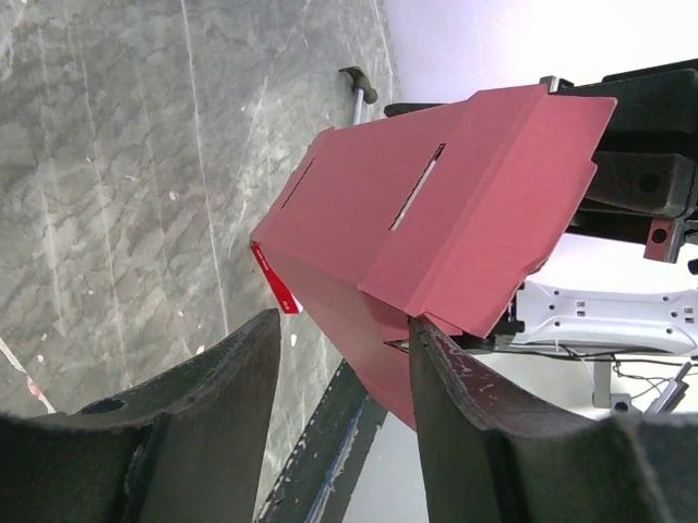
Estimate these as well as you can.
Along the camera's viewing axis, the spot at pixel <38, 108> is 209 millimetres out.
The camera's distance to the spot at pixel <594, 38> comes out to 611 millimetres.
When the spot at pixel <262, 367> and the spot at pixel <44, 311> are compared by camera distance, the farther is the spot at pixel <44, 311>.
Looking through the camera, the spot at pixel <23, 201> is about 202 millimetres away.
